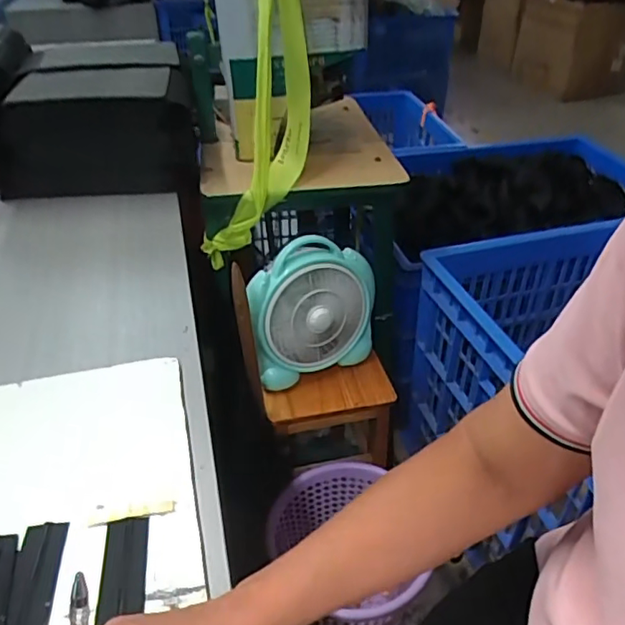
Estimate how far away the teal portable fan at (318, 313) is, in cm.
97.9
